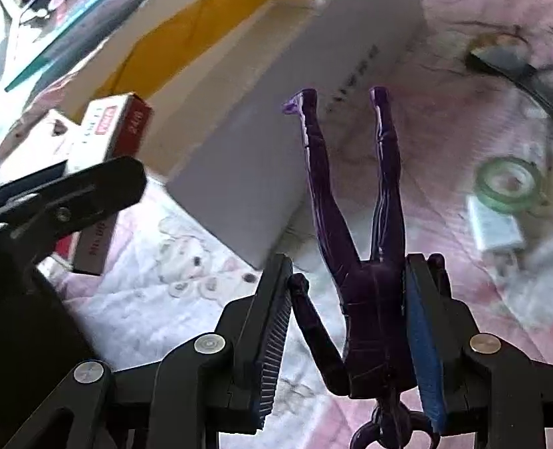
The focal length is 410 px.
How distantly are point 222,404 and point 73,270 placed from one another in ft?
0.32

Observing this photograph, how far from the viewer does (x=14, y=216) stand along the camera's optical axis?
0.334 feet

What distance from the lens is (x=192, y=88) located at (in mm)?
460

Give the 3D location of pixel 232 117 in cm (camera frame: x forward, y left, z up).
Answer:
(23.4, 2.6, 6.2)

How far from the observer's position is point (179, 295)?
33.6 centimetres

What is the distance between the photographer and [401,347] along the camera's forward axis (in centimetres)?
10.8

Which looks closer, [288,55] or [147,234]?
[288,55]

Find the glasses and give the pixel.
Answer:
[543, 86]

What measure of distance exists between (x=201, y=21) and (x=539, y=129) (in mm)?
376

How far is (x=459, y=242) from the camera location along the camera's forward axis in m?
0.26

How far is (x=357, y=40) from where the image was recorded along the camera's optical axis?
293mm

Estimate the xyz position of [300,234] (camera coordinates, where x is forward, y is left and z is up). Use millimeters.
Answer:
(317, -18, -8)

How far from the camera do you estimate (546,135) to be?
262 millimetres

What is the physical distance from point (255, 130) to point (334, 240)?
152 millimetres

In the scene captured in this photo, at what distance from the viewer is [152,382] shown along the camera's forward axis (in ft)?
0.25

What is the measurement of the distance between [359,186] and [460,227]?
8.6 cm

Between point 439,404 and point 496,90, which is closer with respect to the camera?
point 439,404

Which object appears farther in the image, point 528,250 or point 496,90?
point 496,90

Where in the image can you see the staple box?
(107, 145)
